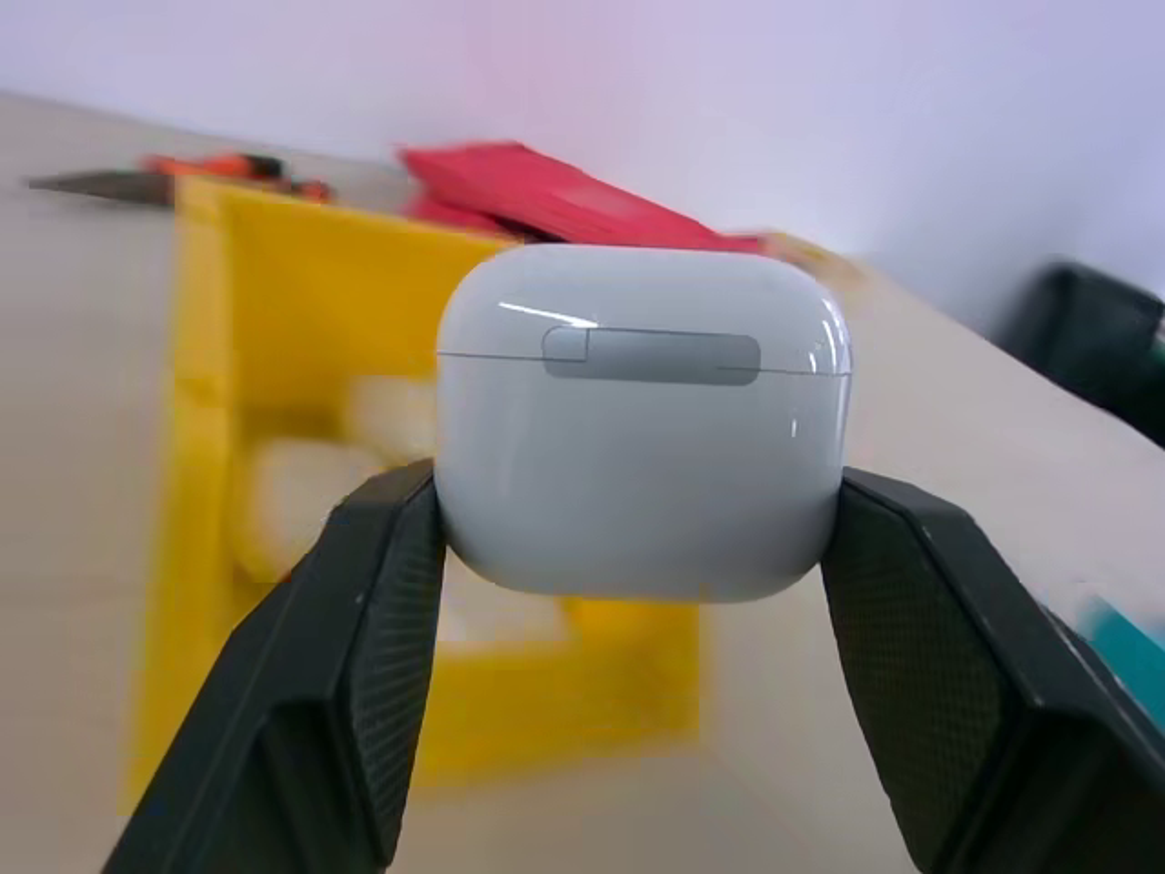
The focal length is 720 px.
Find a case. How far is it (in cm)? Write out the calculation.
Location: (647, 417)
Opposite edges: (437, 413), (843, 434)
Size in the image = √((843 - 437)² + (434 - 413)²) = 407 px
Real size ≈ 4.9 cm
Depth = focal length × real size / size in the image = 720 × 4.9 / 407 = 8.7 cm
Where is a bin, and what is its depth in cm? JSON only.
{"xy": [201, 456], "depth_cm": 14.4}
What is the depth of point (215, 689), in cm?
6.0
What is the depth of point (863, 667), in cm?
8.3
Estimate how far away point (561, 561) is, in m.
0.09
